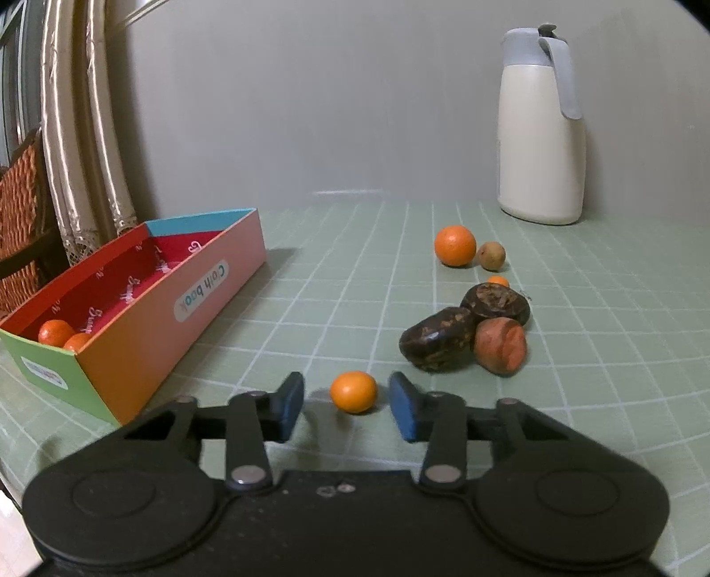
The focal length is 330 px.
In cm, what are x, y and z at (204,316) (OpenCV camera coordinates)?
(-11.1, 1.2, 24.0)

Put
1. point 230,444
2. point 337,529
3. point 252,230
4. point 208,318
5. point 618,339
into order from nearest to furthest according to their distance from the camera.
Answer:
point 337,529, point 230,444, point 618,339, point 208,318, point 252,230

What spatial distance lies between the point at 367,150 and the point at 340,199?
104mm

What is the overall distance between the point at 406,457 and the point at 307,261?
244mm

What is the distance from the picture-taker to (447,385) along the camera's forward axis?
0.173 meters

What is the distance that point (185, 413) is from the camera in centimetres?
8.1

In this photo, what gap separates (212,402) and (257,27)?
2.054ft

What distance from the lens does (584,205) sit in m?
0.449

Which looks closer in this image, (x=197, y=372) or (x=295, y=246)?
(x=197, y=372)

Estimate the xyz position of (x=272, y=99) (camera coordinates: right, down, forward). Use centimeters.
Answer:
(-13.6, -36.4, 50.9)

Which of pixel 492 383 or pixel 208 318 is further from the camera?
pixel 208 318

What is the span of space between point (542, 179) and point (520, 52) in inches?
6.85

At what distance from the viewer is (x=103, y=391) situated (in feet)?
0.459

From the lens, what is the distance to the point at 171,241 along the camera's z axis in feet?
1.187

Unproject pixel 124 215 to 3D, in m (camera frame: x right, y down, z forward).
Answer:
(-0.529, -0.202, 0.636)

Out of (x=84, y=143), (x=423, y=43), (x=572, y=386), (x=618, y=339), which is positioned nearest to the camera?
(x=572, y=386)

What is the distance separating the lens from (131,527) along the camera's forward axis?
0.035m

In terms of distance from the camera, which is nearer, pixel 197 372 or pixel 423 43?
pixel 197 372

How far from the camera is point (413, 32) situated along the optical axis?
394 mm

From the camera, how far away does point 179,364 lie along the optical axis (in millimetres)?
210

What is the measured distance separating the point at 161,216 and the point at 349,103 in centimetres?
51.9

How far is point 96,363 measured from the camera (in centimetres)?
13.6

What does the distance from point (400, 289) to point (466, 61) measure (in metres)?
0.419
